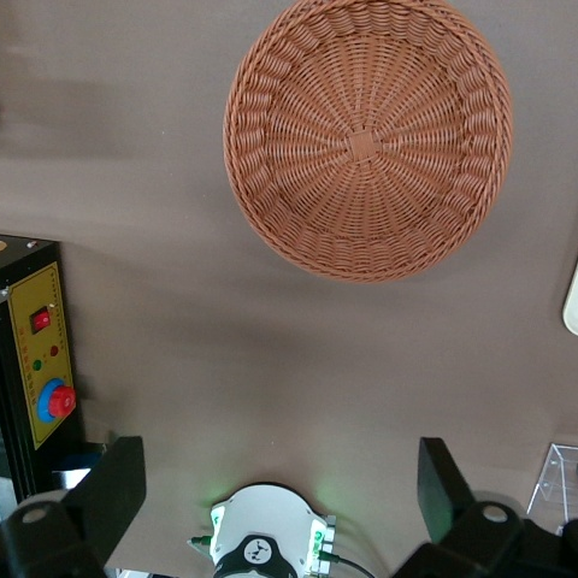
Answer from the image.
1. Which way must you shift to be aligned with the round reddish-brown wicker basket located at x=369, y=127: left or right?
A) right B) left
A) right
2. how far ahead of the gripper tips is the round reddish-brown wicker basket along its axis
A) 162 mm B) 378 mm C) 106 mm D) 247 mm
B) 378 mm
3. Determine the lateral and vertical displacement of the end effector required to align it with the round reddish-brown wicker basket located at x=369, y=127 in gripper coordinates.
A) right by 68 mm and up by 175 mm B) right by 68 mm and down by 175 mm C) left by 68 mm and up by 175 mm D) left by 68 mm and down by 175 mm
A) right by 68 mm and up by 175 mm
